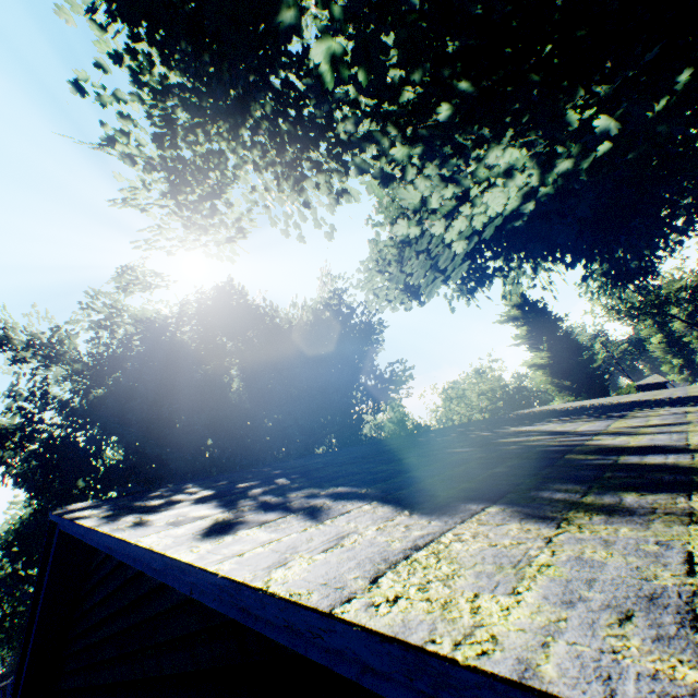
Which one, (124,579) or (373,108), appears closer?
(124,579)

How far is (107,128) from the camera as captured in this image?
8.16 meters

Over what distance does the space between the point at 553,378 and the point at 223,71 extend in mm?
39203

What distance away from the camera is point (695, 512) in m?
1.21

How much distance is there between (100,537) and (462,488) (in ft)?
8.55

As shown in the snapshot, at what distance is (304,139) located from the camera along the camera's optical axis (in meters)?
7.96

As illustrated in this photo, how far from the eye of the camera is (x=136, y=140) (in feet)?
25.2

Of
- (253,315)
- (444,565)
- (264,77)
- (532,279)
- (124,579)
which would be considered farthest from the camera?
(253,315)

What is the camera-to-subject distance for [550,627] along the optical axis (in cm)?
72

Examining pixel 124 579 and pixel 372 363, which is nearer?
pixel 124 579

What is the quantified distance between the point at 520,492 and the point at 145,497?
14.1ft

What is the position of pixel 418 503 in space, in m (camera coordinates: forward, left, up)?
(1.92, -0.38, -0.85)

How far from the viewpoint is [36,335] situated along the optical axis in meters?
18.1

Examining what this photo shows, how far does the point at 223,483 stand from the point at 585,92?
6.82 m

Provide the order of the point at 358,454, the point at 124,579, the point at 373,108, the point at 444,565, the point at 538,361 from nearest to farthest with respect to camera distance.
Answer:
1. the point at 444,565
2. the point at 124,579
3. the point at 358,454
4. the point at 373,108
5. the point at 538,361

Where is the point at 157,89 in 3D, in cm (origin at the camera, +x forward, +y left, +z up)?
(621, 340, 461)

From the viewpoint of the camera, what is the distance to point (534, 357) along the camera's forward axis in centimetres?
3744

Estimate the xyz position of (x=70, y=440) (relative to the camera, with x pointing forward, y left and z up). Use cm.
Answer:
(1727, 1379, -451)

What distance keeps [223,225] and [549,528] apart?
11.7 metres

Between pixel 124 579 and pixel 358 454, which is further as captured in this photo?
pixel 358 454

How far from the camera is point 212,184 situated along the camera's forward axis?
8.45 meters

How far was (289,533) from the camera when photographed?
1.71 m

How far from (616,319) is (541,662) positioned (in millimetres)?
73671
